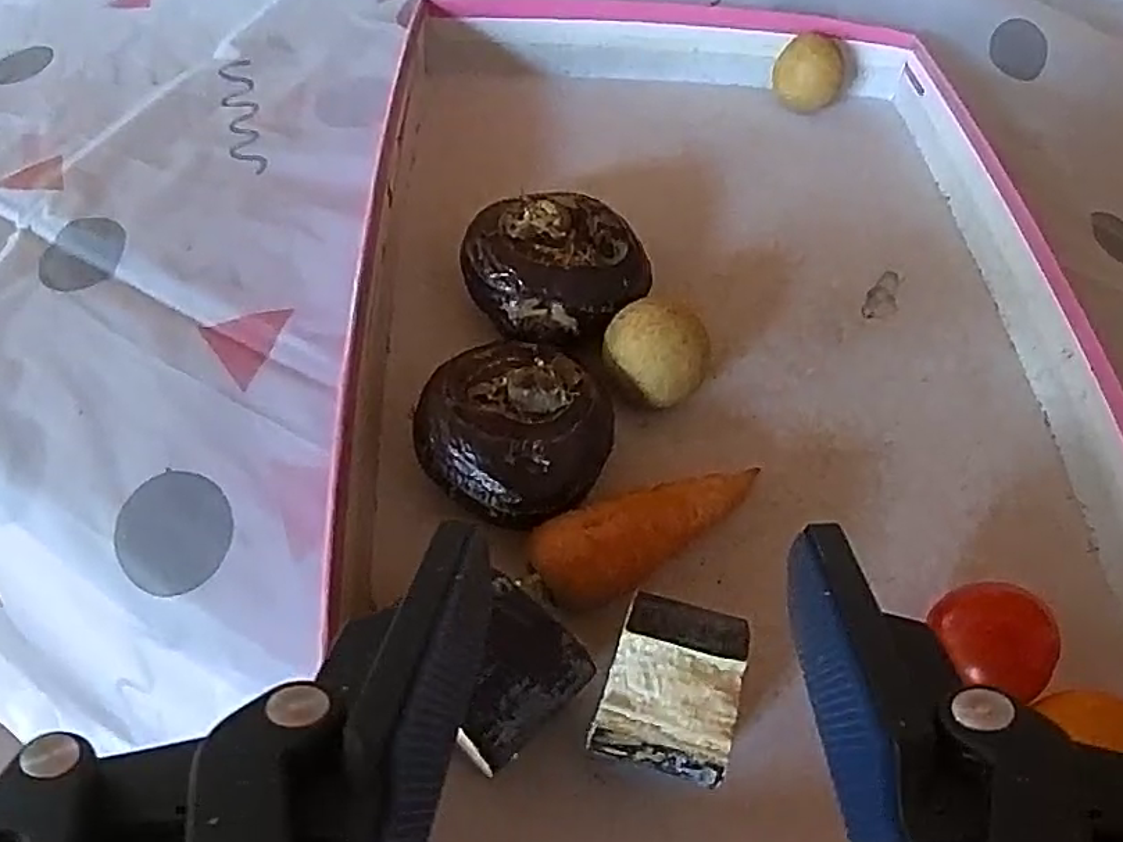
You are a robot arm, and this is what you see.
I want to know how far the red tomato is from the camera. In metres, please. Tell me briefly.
0.157 meters, roughly.
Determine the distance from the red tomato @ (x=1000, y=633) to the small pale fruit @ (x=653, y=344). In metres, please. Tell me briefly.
About 0.100 meters.
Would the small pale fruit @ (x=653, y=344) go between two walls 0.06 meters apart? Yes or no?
yes
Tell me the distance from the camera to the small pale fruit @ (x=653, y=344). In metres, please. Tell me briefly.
Roughly 0.194 meters.
